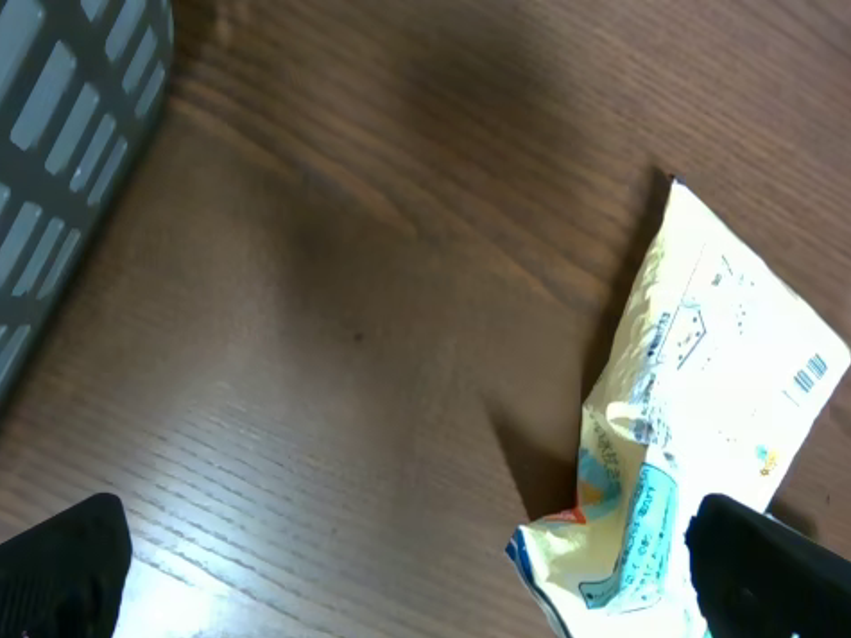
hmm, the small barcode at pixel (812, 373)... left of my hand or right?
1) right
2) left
1) right
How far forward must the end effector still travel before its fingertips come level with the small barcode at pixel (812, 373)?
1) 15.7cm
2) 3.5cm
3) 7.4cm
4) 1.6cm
1) 15.7cm
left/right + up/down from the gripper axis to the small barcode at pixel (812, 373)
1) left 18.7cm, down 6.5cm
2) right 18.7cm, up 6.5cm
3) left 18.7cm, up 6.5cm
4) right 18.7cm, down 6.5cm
4) right 18.7cm, down 6.5cm
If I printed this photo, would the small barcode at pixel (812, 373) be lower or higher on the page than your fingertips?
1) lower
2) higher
2) higher
